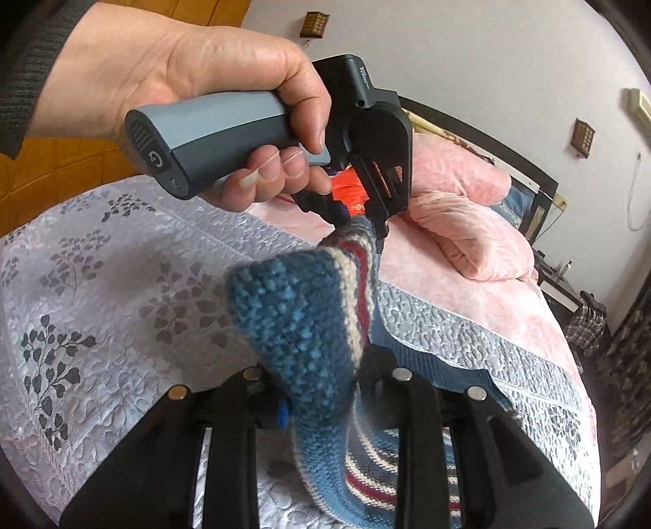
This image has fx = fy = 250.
range to the dark headboard located at (488, 143) ... 120 cm
pixel (172, 160) depth value ... 6 cm
pixel (356, 116) or pixel (500, 379) in front ... pixel (356, 116)
pixel (256, 171) depth estimate ... 9 cm
pixel (451, 109) distance from viewpoint ... 121 cm
lens-to-pixel (357, 93) distance ... 11 cm
pixel (474, 374) z-depth ... 35 cm
